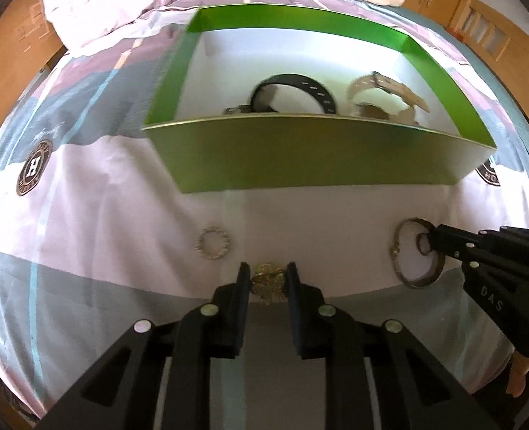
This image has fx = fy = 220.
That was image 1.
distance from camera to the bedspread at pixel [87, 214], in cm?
About 14.2 cm
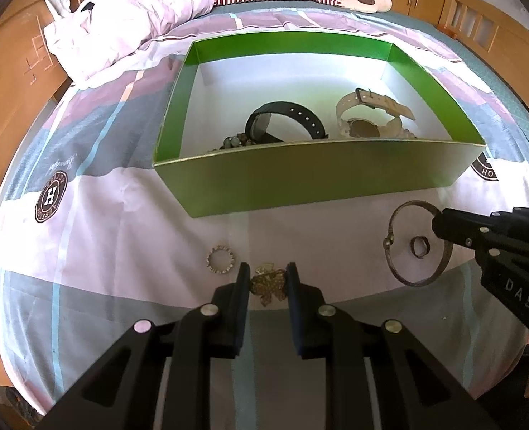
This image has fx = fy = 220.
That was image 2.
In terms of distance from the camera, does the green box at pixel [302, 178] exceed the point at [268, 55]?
No
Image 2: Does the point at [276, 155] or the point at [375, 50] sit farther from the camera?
The point at [375, 50]
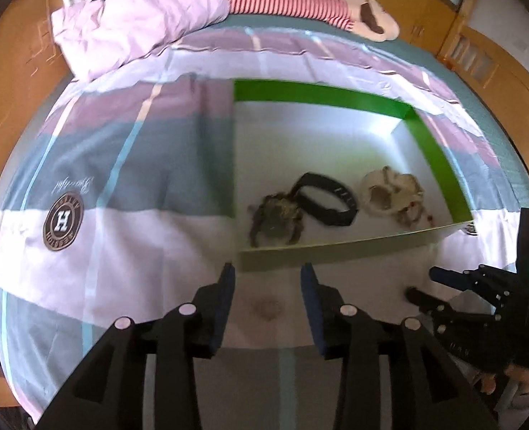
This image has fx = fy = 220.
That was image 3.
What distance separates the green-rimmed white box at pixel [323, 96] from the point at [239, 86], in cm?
About 11.0 cm
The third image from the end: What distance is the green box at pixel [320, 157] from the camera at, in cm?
About 12.5 cm
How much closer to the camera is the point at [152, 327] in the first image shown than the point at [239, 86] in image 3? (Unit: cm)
16.6 cm
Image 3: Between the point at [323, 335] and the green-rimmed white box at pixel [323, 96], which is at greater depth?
The green-rimmed white box at pixel [323, 96]
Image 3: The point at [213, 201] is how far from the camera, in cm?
About 23.0 cm
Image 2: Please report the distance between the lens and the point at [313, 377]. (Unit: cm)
About 11.9 cm
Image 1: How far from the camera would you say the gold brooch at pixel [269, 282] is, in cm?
About 12.6 cm
